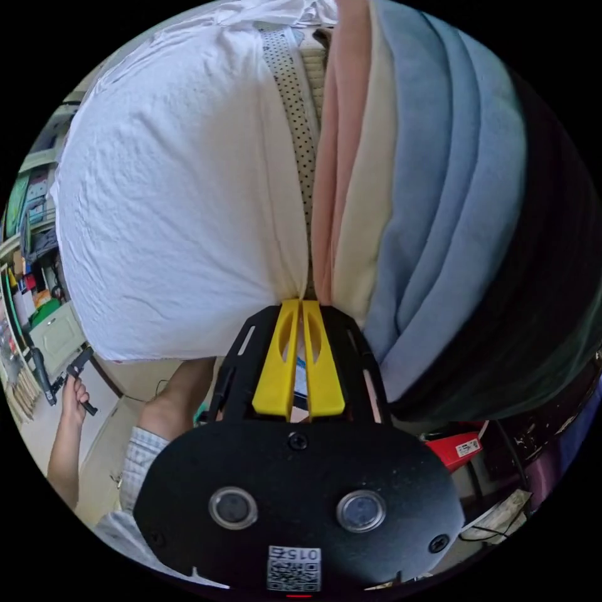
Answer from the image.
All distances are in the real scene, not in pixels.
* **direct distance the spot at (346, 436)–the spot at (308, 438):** 0.012 meters
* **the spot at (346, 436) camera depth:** 0.045 meters
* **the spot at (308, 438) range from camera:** 0.045 meters
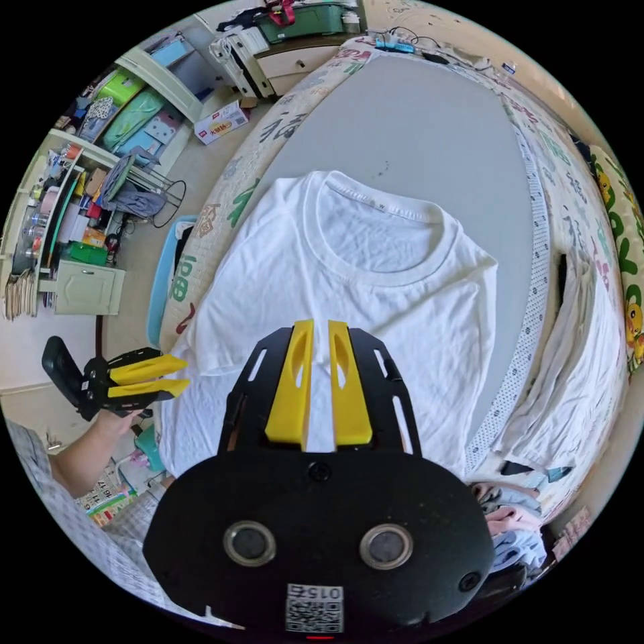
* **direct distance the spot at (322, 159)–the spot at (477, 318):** 0.404 meters
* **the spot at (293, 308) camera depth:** 0.296 meters
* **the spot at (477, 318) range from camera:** 0.228 meters
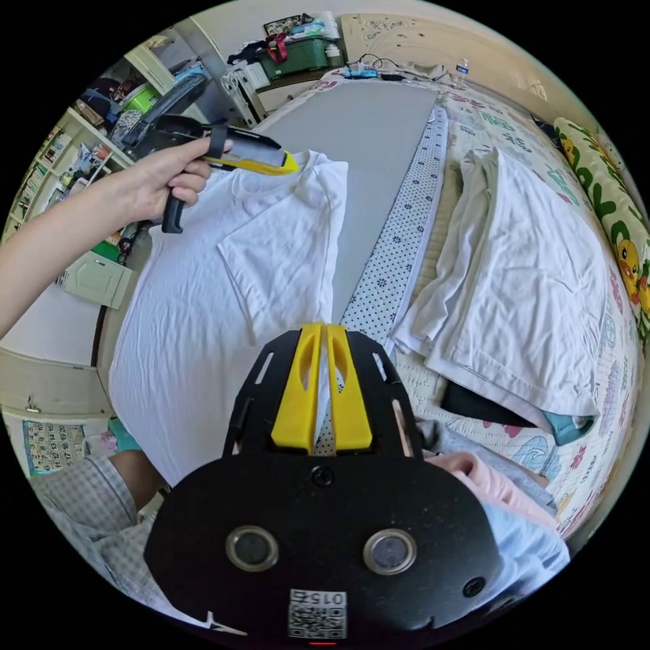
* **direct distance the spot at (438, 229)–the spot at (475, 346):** 0.203 meters
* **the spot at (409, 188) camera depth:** 0.286 meters
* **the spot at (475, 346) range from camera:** 0.205 meters
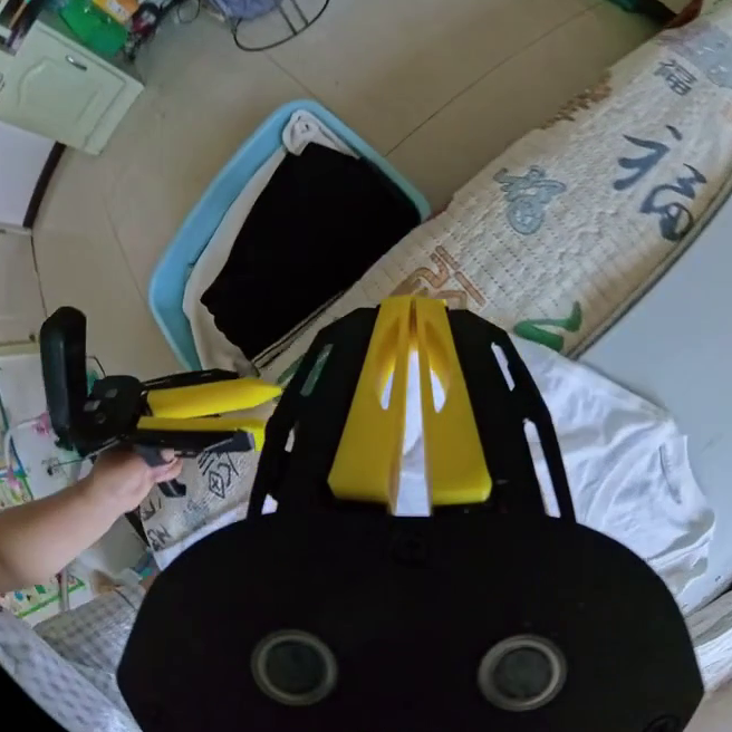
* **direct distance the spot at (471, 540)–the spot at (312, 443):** 0.041 meters
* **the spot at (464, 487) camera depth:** 0.062 meters
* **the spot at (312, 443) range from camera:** 0.074 meters
